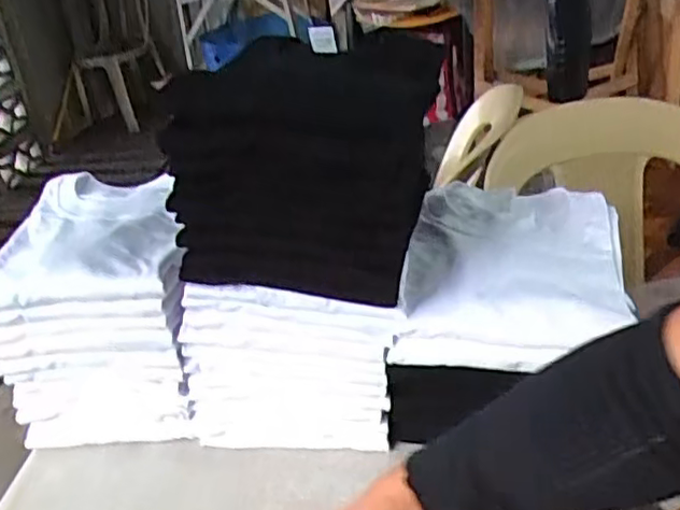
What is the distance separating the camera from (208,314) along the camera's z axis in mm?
649

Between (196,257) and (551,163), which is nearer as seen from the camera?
(196,257)

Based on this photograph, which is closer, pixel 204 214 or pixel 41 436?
pixel 204 214

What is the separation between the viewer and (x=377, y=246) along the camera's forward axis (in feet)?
1.944

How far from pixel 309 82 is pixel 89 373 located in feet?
1.223

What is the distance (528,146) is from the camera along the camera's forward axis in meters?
1.258

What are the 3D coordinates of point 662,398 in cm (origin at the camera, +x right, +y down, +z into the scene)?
(16.4, 7.3, 34.8)

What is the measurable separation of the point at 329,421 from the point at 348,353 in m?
0.096

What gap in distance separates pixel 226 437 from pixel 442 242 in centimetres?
31.1

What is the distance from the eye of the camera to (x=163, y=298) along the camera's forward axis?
2.096ft

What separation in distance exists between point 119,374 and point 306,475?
216 millimetres

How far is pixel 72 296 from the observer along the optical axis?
2.098ft

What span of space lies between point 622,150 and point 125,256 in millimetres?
977

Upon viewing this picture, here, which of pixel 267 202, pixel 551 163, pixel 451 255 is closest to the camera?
pixel 267 202

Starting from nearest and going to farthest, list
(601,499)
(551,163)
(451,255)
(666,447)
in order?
1. (666,447)
2. (601,499)
3. (451,255)
4. (551,163)

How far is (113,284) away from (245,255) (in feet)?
0.440

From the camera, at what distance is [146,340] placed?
2.195 feet

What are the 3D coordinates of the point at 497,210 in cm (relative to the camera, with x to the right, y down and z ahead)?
(18.5, -5.2, 80.1)

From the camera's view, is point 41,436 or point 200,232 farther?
point 41,436

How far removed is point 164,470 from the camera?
0.730 metres

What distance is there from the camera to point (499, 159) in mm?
1270

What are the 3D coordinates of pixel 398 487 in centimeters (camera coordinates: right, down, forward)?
(4.1, 16.3, 47.9)

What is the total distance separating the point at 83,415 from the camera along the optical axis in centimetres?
73.8
